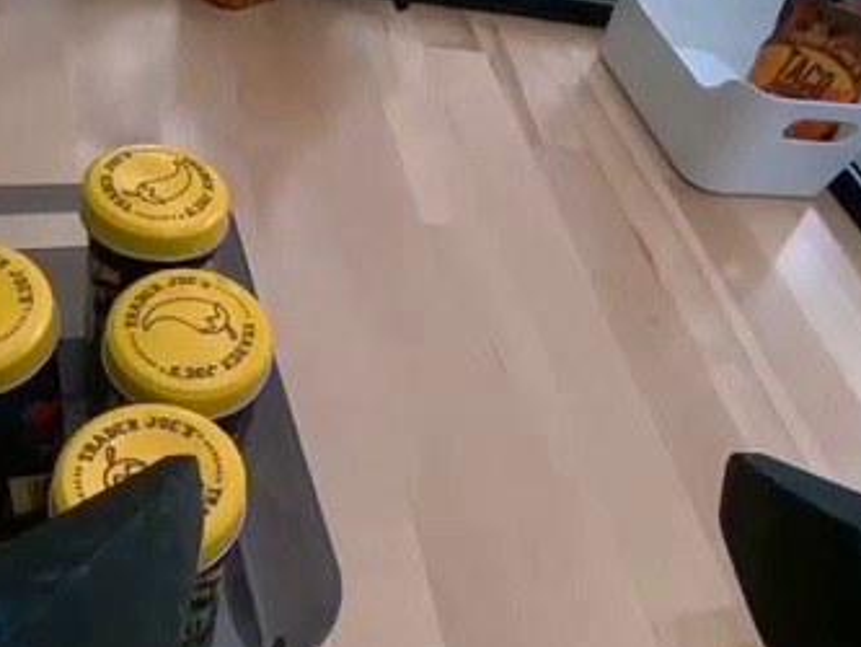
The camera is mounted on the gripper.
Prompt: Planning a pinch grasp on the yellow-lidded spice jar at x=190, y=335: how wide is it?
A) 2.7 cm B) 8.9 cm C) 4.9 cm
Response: C) 4.9 cm

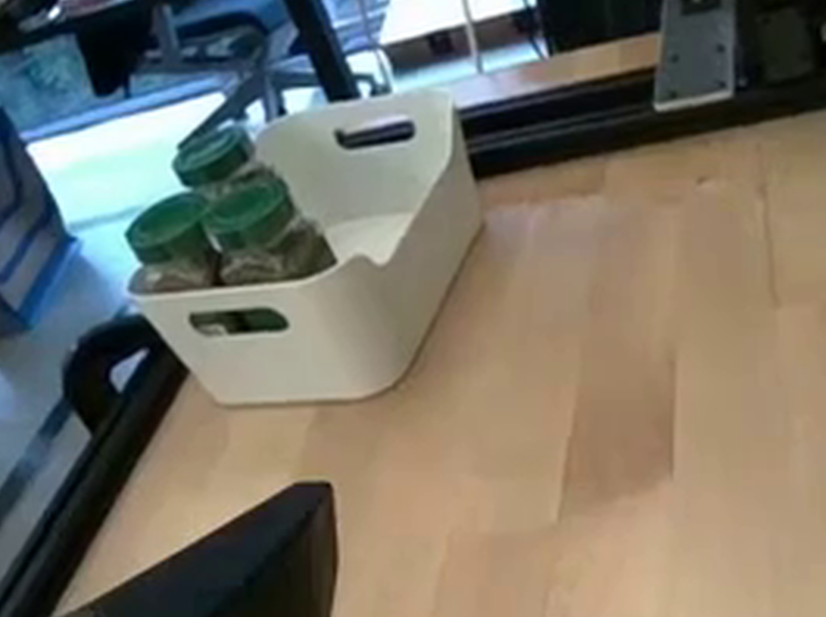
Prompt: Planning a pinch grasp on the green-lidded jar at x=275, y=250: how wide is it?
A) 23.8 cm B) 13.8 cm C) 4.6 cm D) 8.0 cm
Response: C) 4.6 cm

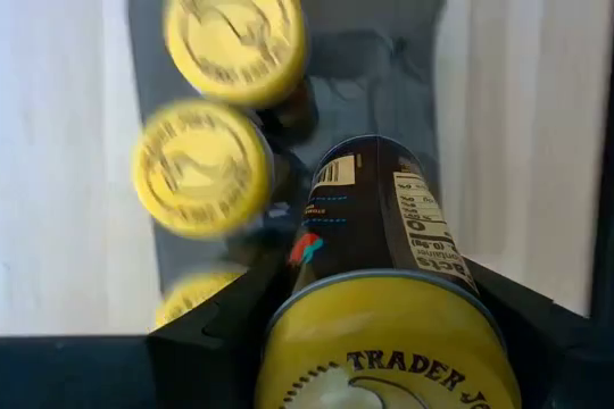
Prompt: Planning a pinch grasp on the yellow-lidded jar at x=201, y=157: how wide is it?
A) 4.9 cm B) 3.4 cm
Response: A) 4.9 cm

